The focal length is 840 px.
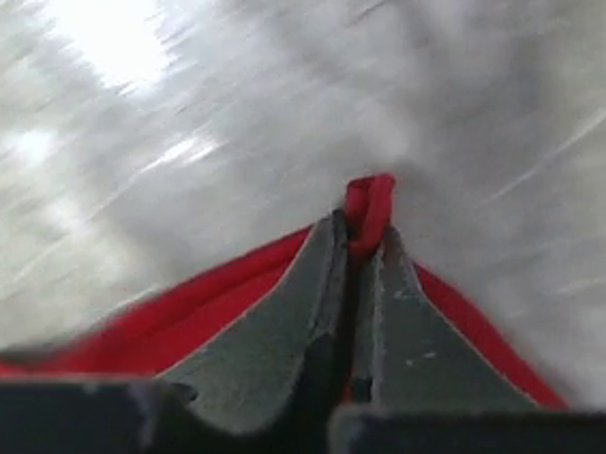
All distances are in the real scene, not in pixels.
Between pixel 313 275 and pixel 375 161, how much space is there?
39mm

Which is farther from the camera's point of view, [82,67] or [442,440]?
[82,67]

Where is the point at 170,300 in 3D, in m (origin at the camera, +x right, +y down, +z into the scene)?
(-0.024, 0.013, 0.162)

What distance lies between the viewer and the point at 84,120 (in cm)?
15.1

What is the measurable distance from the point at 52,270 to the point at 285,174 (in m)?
0.048

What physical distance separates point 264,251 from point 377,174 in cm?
2.6

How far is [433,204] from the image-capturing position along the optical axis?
0.151 m

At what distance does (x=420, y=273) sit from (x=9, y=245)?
0.250ft

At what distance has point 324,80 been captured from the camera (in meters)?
0.144

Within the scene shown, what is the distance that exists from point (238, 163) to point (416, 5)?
0.042m

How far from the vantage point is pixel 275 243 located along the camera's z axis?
0.157 metres

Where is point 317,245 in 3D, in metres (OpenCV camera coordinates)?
(0.003, 0.003, 0.131)

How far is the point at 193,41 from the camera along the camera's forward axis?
0.143m

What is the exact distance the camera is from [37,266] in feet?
0.537

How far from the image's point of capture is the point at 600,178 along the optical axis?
0.146 meters

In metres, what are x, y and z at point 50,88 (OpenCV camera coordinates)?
(-0.044, -0.024, 0.149)

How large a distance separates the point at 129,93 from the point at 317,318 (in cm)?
6.6

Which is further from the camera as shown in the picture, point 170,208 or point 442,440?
point 170,208

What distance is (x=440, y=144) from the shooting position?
146 millimetres

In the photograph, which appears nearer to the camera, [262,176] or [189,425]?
[189,425]

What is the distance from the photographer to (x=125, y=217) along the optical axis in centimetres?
15.8
